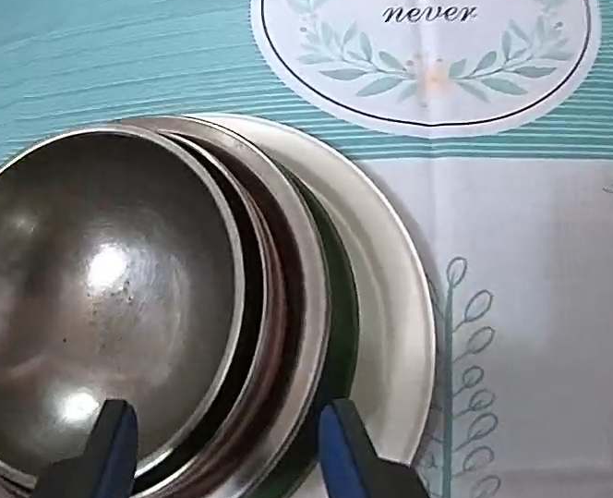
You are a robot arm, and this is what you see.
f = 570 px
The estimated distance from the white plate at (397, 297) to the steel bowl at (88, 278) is 116 mm.
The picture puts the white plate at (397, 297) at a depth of 218 mm.
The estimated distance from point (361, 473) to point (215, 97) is 242 mm.
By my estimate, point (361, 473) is 93 mm from the camera.
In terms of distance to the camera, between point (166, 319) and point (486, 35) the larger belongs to point (486, 35).
